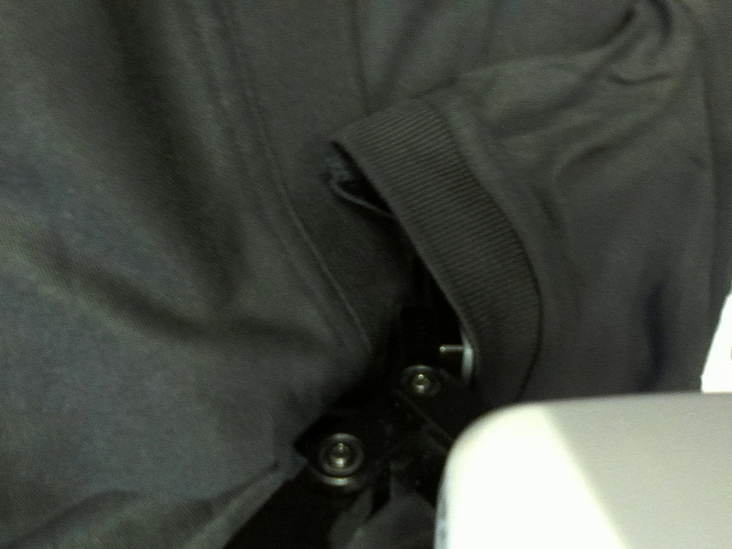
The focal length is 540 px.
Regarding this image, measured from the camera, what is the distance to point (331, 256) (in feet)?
0.470

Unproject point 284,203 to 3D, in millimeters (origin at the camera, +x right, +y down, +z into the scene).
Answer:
(-20, -17, 133)

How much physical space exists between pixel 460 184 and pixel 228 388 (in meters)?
0.075

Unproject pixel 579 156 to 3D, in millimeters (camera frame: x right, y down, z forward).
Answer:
(64, -35, 158)

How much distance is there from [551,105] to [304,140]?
0.074m

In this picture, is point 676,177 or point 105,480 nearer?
point 105,480

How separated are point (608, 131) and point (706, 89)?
0.041 metres

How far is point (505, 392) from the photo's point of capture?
0.143 meters

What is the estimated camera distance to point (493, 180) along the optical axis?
0.133m

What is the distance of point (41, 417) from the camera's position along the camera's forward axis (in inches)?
5.12

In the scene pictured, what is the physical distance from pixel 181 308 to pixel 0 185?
41 mm

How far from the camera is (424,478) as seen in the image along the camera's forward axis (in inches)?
4.16

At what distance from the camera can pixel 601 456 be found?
0.068m

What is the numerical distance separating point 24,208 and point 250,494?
0.324 ft

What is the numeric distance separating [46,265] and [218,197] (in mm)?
37

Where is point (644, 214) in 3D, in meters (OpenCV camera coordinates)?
(0.095, -0.020, 0.180)

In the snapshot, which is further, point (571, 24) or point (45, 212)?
point (571, 24)

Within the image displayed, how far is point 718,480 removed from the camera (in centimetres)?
6.4

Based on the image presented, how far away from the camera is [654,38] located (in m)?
0.158

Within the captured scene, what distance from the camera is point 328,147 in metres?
0.135

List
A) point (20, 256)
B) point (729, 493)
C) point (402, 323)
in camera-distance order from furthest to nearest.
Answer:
point (402, 323), point (20, 256), point (729, 493)

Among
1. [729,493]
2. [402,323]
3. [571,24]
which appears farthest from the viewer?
[571,24]

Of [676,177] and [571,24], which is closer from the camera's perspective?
[571,24]
